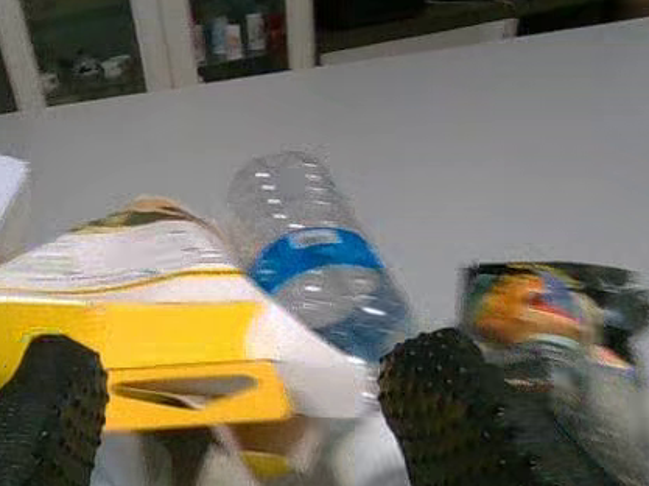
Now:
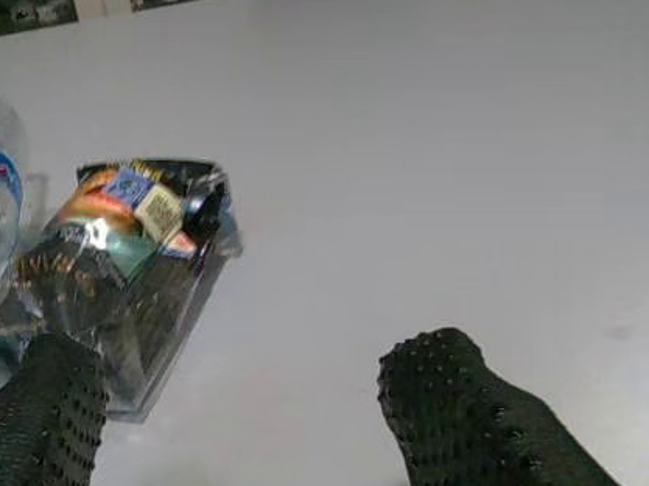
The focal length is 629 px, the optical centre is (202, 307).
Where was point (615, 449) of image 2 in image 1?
out of view
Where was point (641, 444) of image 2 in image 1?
out of view
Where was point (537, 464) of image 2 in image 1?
on the gripper
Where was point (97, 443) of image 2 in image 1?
on the gripper
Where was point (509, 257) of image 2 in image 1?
out of view
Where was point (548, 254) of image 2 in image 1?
out of view
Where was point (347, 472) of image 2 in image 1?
out of view
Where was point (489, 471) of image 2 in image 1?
on the gripper
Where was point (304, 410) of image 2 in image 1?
out of view
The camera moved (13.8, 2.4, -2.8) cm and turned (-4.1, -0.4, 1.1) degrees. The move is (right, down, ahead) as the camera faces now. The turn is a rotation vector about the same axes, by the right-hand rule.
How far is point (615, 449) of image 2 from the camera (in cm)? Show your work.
Same point in image 1: out of view, so can't triangulate
Estimated depth ~ 13.7 cm
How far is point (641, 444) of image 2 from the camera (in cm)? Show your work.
Same point in image 1: out of view, so can't triangulate
Estimated depth ~ 13.7 cm
